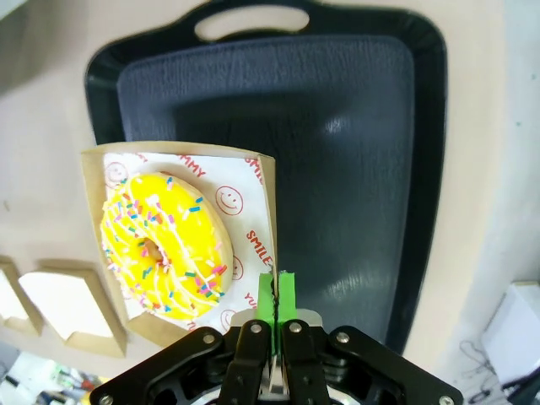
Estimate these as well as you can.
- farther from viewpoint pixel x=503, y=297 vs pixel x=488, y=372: pixel x=488, y=372
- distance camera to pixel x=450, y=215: 26.2 centimetres
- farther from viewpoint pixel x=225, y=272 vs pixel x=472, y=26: pixel x=472, y=26
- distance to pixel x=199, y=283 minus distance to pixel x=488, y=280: -112.6 centimetres
